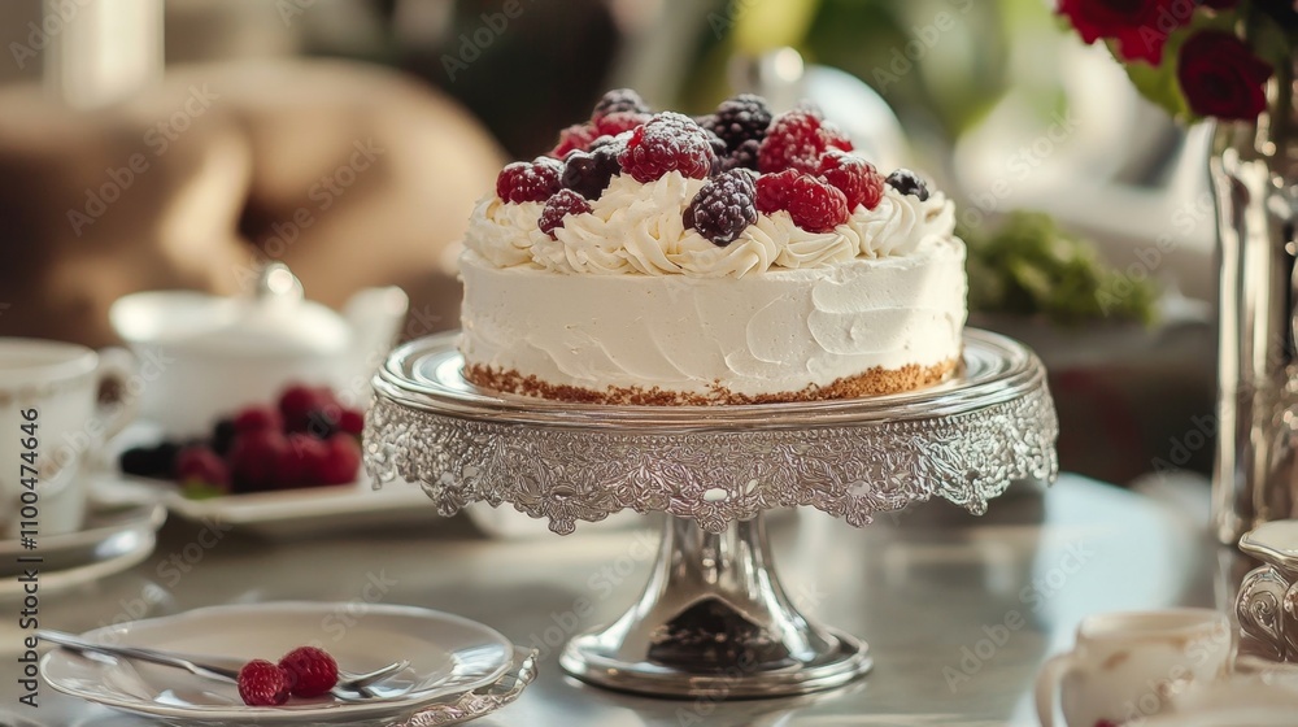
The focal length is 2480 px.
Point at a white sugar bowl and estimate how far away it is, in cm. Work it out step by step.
Location: (249, 347)
Opposite edges: (140, 360), (397, 329)
Apparent size = √((397 − 140)² + (360 − 329)²) = 259 px
Physical size ≈ 11.8 cm
Depth = focal length × physical size / apparent size = 2480 × 11.8 / 259 = 113.0 cm
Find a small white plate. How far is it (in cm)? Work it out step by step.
Location: (286, 503)
Opposite edges: (114, 469), (434, 521)
Apparent size = √((434 − 114)² + (521 − 469)²) = 324 px
Physical size ≈ 13.6 cm
Depth = focal length × physical size / apparent size = 2480 × 13.6 / 324 = 104.1 cm
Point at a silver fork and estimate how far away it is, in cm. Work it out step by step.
Location: (223, 666)
Opposite edges: (36, 635), (403, 669)
Apparent size = √((403 − 36)² + (669 − 635)²) = 369 px
Physical size ≈ 12.3 cm
Depth = focal length × physical size / apparent size = 2480 × 12.3 / 369 = 82.7 cm
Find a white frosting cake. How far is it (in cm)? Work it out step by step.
Location: (710, 300)
Opposite edges: (465, 300), (963, 300)
Apparent size = 963 − 465 = 498 px
Physical size ≈ 17.1 cm
Depth = focal length × physical size / apparent size = 2480 × 17.1 / 498 = 85.2 cm
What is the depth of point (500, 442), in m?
0.828
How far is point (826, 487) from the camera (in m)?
0.808
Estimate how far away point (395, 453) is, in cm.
86.1
